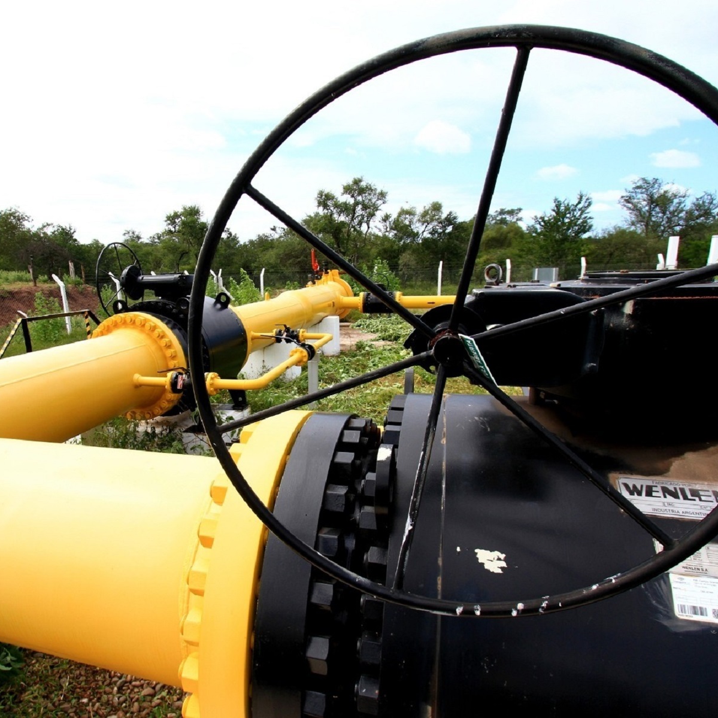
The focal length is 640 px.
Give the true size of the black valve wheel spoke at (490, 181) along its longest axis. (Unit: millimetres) 391 millimetres
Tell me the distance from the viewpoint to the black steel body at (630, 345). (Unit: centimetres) 108.0 centimetres
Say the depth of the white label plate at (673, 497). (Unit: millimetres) 1040 millimetres
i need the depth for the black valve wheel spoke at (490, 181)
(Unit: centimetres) 86.3 centimetres
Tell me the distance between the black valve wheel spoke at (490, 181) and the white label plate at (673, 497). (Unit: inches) 24.1 inches
